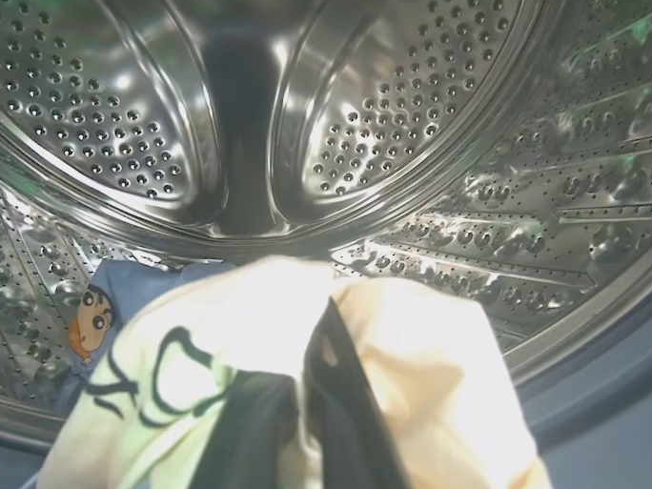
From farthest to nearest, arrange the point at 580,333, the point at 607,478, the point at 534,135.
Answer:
the point at 534,135, the point at 580,333, the point at 607,478

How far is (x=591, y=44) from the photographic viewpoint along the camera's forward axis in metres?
0.32

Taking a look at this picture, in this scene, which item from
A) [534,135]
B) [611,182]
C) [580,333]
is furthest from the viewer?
[534,135]

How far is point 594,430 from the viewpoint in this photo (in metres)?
0.17

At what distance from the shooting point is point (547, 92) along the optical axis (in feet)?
1.17

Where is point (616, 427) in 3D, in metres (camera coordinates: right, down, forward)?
(0.101, 0.063, 0.165)

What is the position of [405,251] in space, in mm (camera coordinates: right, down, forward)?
(69, 6, 411)

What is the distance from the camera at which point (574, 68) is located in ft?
1.10

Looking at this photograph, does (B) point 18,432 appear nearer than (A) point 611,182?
Yes

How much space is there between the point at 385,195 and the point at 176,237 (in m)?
0.20

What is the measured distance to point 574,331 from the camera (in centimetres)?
20.2

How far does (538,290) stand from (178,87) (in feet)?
0.98

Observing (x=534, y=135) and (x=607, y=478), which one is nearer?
(x=607, y=478)

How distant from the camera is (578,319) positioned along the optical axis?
0.20m

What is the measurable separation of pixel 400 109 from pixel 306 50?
0.333 feet

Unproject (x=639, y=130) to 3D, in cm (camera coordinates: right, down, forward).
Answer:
(19.4, -7.1, 28.7)

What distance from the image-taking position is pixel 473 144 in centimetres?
40.8

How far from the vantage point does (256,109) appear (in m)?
0.36

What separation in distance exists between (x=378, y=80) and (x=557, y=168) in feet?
0.49

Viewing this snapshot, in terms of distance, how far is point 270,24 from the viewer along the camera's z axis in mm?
313

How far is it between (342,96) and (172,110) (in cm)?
13.8

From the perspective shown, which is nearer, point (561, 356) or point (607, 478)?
point (607, 478)

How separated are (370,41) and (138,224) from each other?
261 millimetres
